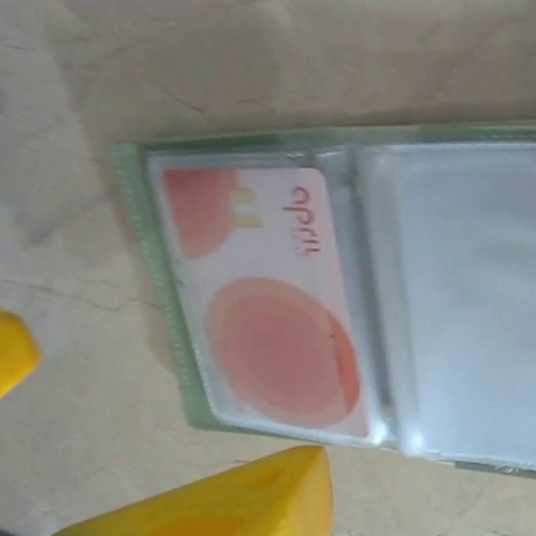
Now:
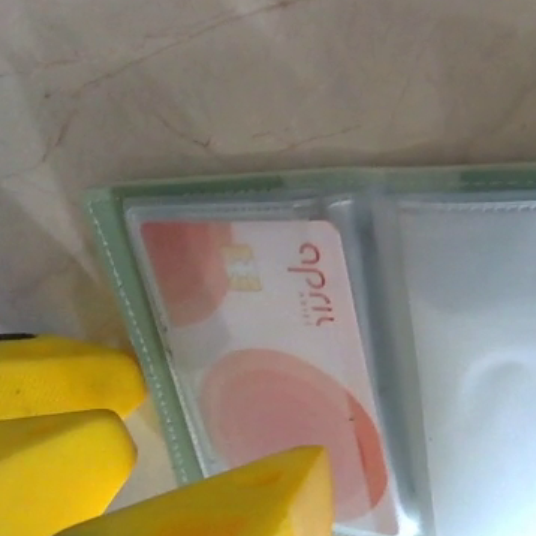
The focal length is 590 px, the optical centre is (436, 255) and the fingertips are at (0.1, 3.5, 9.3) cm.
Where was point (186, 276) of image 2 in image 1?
[198, 215]
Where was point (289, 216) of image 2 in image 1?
[285, 164]
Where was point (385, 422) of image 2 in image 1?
[360, 338]
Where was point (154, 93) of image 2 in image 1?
[159, 66]
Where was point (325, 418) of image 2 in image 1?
[309, 335]
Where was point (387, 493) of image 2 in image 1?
[360, 400]
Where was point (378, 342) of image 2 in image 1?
[355, 268]
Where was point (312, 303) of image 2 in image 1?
[301, 236]
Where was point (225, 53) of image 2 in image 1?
[217, 34]
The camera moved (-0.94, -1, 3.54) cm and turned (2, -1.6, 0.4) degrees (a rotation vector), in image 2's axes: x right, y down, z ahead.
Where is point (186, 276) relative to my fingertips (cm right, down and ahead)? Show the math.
In image 1: (198, 215)
Lens distortion: small
Without the rotation = (198, 215) rotated by (-2, 1.6, -0.4) degrees = (217, 238)
Shift in y = 238 - 276 = -38 px
Pixels from centre = 238 - 255 = -17 px
Depth = (focal length * move down - pixels from centre * move ahead) / shift = (590 * (-1) - (-17) * 3.54) / (-38) = (-590 - (-60.18)) / (-38) = -529.82 / (-38) = 13.9 cm
Right of the camera = (x - centre x) * depth / focal length = (186 - 436) * 13.9 / 590 = -5.9 cm
Down from the camera = (y - centre y) * depth / focal length = (276 - 255) * 13.9 / 590 = 0.5 cm
Offset = (right, down, depth) - fingertips = (-5.9, 0.5, 13.9) - (0.1, 3.5, 9.3) = (-6.0, -3.0, 4.6) cm
If I closed now, would that point be between the fingertips? no
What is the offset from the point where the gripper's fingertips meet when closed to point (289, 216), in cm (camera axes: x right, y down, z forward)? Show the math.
In image 1: (285, 164)
Lens distortion: small
Without the rotation = (285, 164) rotated by (-2, 1.6, -0.4) degrees = (303, 187)
Shift in y = 187 - 216 = -29 px
Pixels from centre = 187 - 255 = -68 px
Depth = (focal length * move down - pixels from centre * move ahead) / shift = (590 * (-1) - (-68) * 3.54) / (-29) = (-590 - (-240.72)) / (-29) = -349.28 / (-29) = 12.0 cm
Right of the camera = (x - centre x) * depth / focal length = (289 - 436) * 12.0 / 590 = -3.0 cm
Down from the camera = (y - centre y) * depth / focal length = (216 - 255) * 12.0 / 590 = -0.8 cm
Offset = (right, down, depth) - fingertips = (-3.0, -0.8, 12.0) - (0.1, 3.5, 9.3) = (-3.1, -4.3, 2.7) cm
If I closed now, would that point be between the fingertips? no
